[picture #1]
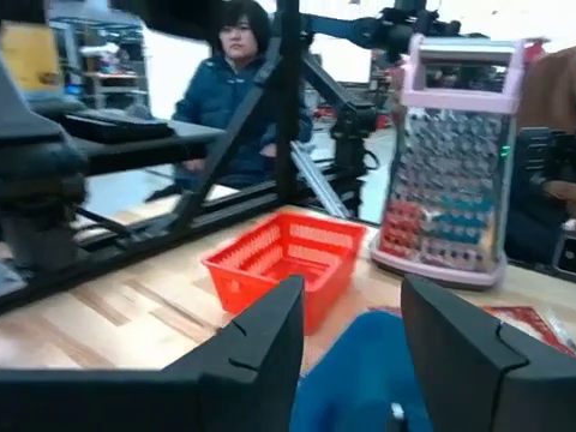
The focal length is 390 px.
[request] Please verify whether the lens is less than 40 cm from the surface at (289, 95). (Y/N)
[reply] N
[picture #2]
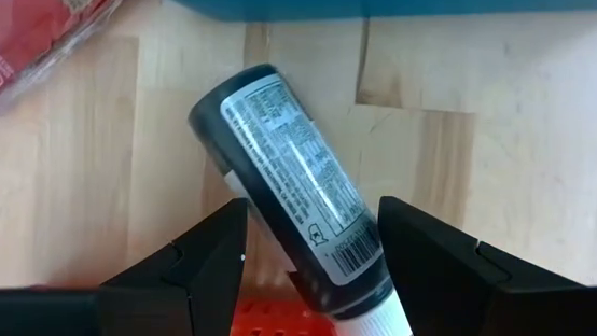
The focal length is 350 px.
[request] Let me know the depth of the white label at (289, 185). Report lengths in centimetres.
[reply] about 9.5 cm
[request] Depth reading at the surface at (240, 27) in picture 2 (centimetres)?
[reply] about 13.2 cm
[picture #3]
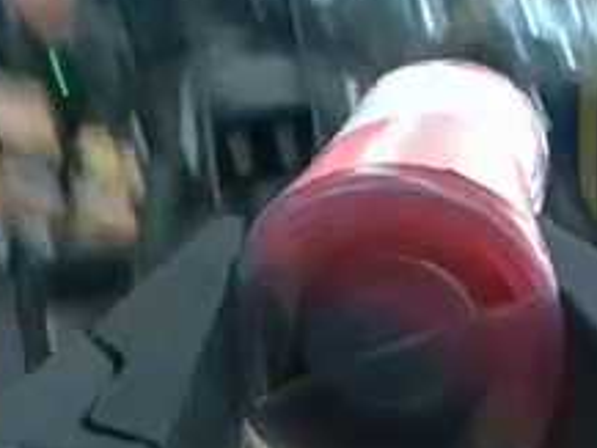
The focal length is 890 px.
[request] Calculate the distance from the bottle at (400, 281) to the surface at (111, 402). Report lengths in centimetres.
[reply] about 2.9 cm
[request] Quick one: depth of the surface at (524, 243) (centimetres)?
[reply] about 8.1 cm
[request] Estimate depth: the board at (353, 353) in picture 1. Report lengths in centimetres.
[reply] about 24.8 cm
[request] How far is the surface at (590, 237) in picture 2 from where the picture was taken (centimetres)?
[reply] about 12.7 cm
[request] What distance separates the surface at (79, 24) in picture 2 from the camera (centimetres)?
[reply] about 12.7 cm
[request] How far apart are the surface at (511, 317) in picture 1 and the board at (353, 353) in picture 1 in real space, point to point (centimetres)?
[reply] about 18.2 cm
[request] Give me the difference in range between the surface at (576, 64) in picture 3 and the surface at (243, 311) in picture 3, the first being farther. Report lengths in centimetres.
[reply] about 407.2 cm
